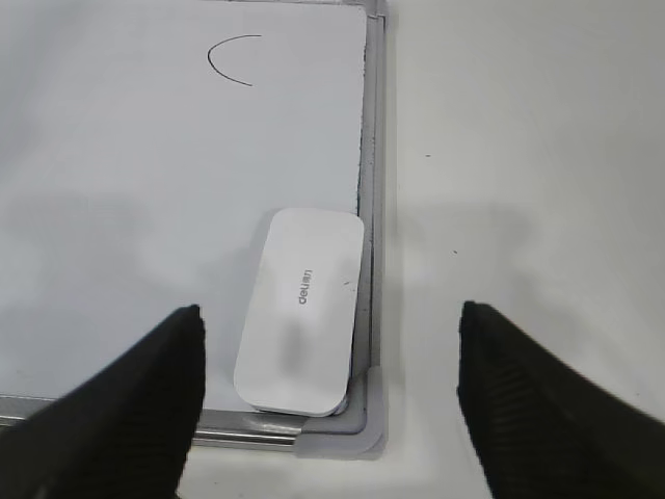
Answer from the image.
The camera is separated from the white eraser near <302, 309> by 30.7 cm.
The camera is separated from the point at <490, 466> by 10.0 cm.
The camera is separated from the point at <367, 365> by 31.2 cm.
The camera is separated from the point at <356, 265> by 32.5 cm.
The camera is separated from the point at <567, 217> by 37.1 cm.
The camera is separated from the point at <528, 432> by 8.5 cm.
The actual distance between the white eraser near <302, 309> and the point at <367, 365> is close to 5.3 cm.
